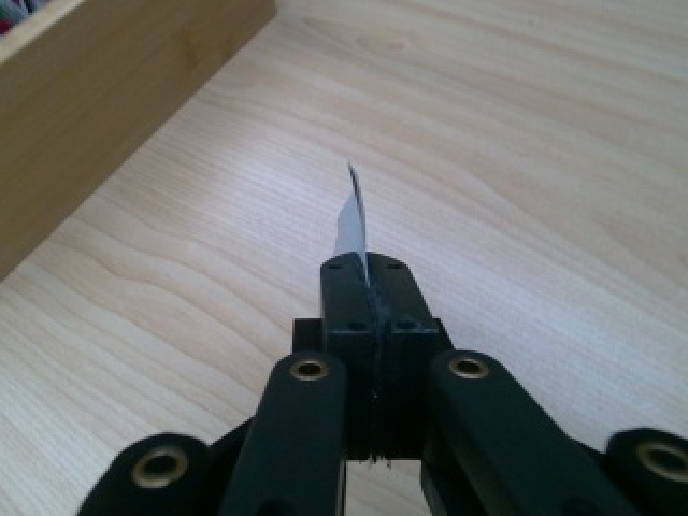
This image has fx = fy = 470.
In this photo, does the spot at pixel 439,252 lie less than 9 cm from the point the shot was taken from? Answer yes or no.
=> no
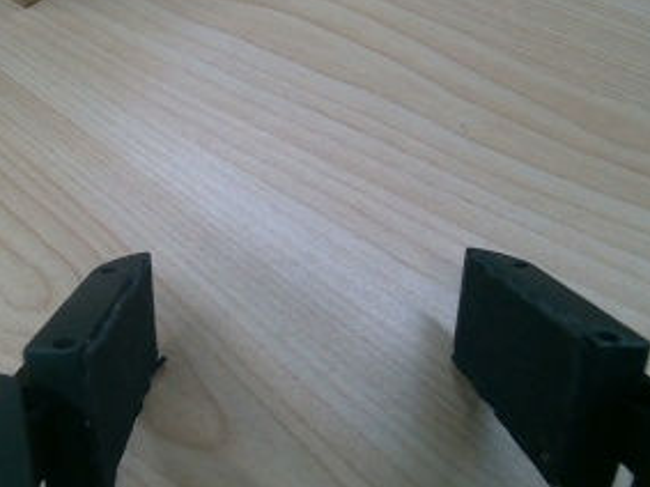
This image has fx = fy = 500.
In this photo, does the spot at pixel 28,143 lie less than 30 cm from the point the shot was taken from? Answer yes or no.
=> yes
